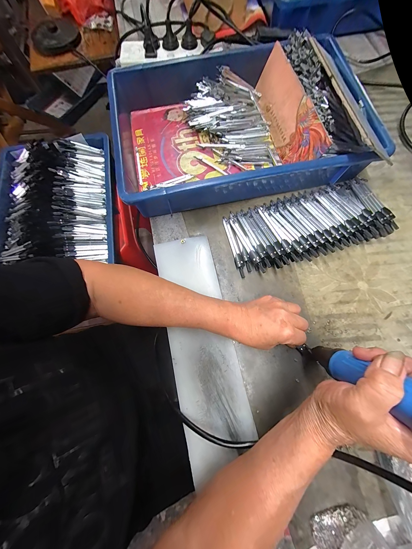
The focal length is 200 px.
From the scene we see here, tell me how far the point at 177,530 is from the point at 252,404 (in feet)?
0.479

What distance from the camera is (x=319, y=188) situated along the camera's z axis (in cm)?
36.4

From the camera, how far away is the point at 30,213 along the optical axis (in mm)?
443

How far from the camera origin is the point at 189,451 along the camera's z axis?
0.258 m

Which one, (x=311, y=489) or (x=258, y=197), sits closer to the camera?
(x=311, y=489)

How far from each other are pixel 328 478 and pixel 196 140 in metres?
0.577

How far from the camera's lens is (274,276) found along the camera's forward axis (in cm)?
33.2

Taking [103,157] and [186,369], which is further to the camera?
[103,157]

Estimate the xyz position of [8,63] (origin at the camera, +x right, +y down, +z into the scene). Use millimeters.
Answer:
(-1038, -1107, 1038)

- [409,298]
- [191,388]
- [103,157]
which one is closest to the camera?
[191,388]

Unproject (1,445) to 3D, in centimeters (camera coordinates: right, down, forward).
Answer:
(-14.8, 12.5, 14.4)

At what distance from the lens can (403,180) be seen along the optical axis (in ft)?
1.202

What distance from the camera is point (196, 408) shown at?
0.270m

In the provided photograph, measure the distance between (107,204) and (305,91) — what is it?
45.8 cm

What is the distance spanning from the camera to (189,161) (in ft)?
1.253

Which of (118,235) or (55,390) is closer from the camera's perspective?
(55,390)

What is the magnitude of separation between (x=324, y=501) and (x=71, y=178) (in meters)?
0.745

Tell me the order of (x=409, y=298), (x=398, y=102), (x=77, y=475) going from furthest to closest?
1. (x=398, y=102)
2. (x=409, y=298)
3. (x=77, y=475)

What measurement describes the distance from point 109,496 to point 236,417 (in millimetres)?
158

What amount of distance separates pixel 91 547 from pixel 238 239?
1.192 feet

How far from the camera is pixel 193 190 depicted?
297 mm

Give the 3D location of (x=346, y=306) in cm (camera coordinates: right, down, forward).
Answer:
(22.4, 5.1, 31.6)

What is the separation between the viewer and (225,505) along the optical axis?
19.0 centimetres
